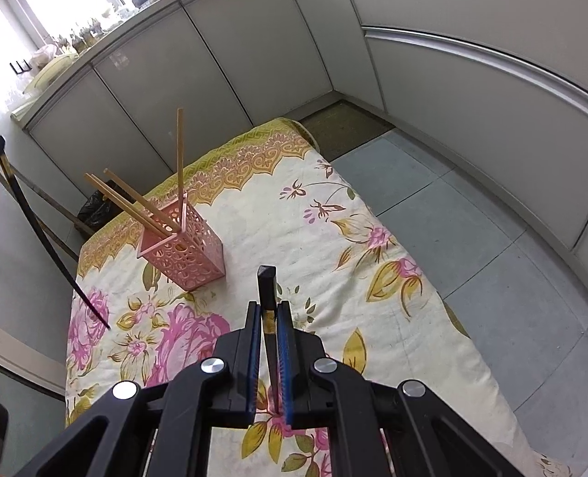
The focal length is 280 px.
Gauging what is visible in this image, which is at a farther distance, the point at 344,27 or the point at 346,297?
the point at 344,27

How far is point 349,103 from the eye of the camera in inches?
46.38

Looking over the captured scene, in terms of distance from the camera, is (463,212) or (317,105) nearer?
(463,212)

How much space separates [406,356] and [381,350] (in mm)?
25

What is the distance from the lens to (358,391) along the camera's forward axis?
0.212 feet

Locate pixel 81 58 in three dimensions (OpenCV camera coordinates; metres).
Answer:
(-0.753, -0.668, 0.648)

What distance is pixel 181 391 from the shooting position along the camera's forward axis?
0.199 ft

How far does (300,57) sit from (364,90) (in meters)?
0.321

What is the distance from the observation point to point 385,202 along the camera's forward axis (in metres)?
0.768

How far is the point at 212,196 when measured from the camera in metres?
0.505

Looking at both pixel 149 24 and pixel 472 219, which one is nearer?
pixel 472 219

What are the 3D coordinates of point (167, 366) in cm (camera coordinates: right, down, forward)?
(-15.9, 16.5, 30.9)

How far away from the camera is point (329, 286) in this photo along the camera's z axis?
0.993ft

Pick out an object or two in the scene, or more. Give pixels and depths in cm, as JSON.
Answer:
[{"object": "floral cloth", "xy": [320, 232], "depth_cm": 36.1}, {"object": "pink holder", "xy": [187, 250], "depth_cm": 32.7}]

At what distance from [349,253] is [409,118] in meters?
0.670

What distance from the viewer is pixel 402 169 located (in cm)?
82.2

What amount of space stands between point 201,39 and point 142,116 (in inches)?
14.89

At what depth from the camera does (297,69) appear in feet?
3.398
